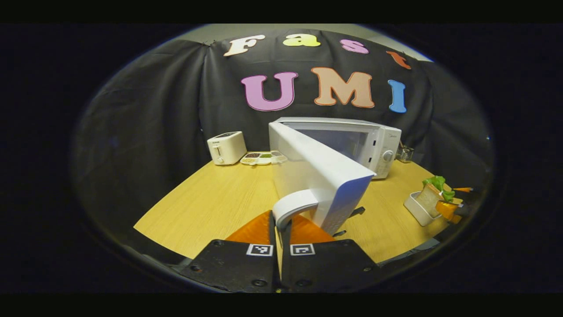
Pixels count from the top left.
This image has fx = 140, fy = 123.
Looking at the toaster @ 226,147 and the surface at 200,230, the camera sits closer to the surface at 200,230.
The toaster @ 226,147 and the surface at 274,81 sit about 457 millimetres from each other.
The z-distance from the camera to the surface at 274,81 is 629 millimetres.
